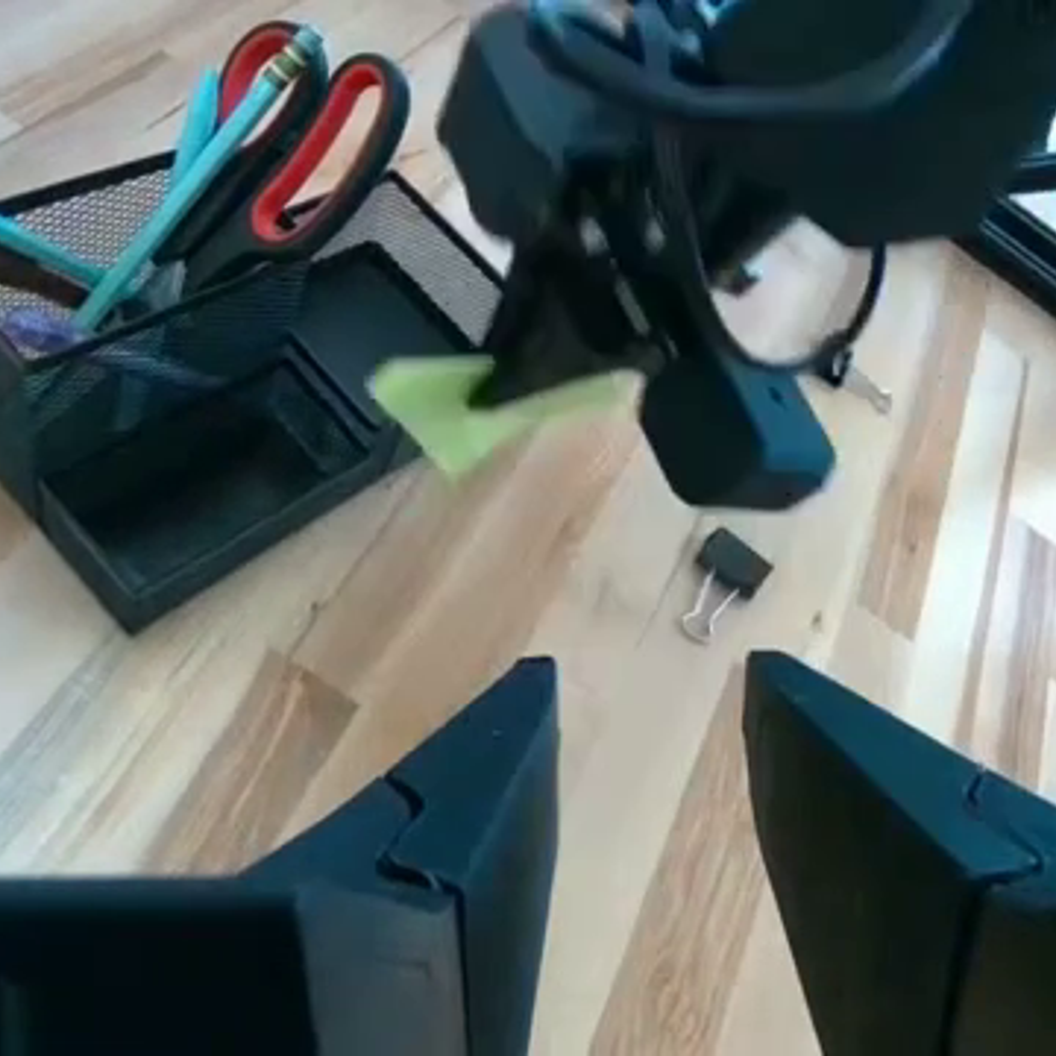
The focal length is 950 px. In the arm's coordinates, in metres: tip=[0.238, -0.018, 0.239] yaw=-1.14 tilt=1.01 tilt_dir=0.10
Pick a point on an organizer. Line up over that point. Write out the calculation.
Organizer: pixel (183, 441)
Going straight down, the gripper lands at: (244, 989)
Error right in the picture ≈ -0.060 m
Error up in the picture ≈ 0.184 m
Picture right, in the arm's axes = (cos(yaw), sin(yaw)) = (cos(-1.14), sin(-1.14)) = (0.418, -0.909)
Picture up, in the arm's axes = (-sin(yaw), cos(yaw)) = (0.909, 0.418)
Move = error right · picture right + error up · picture up = -0.060 · (0.418, -0.909) + 0.184 · (0.909, 0.418) = (0.142, 0.131) m
Goal = tip + move = (0.238, -0.018) + (0.142, 0.131) = (0.380, 0.113) m
Distance to move = √(0.142² + 0.131²) = 0.193 m
Lined up before the move (within 0.02 m)? 0.193 ≥ 0.02, so no
